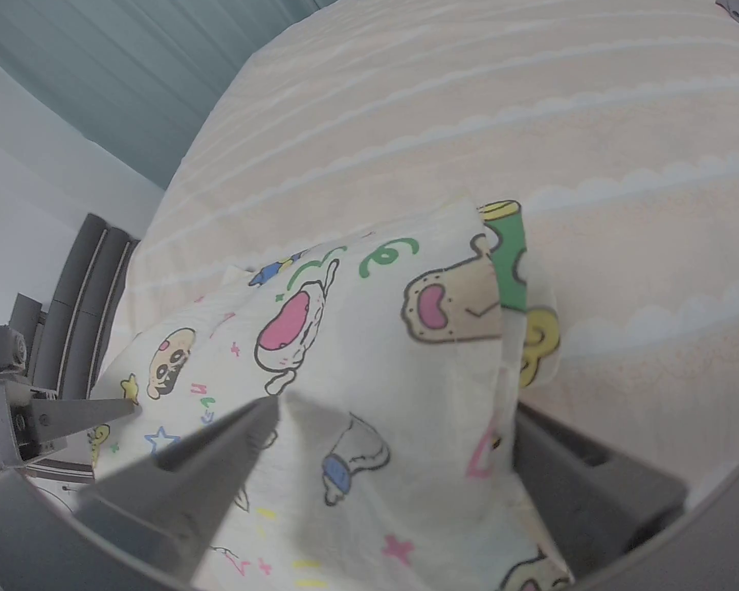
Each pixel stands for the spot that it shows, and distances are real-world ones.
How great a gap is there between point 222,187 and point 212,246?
0.353ft

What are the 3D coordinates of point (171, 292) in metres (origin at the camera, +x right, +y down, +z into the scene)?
(-0.247, 0.002, 0.285)

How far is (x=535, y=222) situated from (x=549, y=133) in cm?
7.0

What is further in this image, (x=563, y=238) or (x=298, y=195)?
(x=298, y=195)

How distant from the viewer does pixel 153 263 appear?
1.184 ft

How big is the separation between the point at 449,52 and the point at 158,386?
385mm

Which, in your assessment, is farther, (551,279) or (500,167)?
(500,167)

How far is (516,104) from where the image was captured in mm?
146

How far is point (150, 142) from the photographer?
124.6 cm

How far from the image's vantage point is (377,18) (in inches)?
12.95

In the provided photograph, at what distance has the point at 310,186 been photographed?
0.22 m

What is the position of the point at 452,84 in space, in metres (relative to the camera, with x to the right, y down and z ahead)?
(0.073, -0.181, 0.181)

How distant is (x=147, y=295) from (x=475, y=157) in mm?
451

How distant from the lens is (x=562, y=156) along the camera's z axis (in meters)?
0.12

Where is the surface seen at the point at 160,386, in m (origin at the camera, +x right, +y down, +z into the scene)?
(-0.134, 0.062, 0.141)

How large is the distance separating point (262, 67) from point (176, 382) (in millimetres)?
830

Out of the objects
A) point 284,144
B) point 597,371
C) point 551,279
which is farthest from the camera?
point 284,144

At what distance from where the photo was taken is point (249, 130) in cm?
35.7

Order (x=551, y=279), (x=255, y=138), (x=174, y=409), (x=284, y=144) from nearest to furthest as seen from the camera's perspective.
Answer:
(x=551, y=279), (x=174, y=409), (x=284, y=144), (x=255, y=138)

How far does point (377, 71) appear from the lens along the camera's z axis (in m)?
0.24

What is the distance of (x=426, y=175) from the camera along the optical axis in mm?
163

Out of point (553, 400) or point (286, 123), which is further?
point (286, 123)

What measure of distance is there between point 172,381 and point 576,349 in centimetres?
21.9
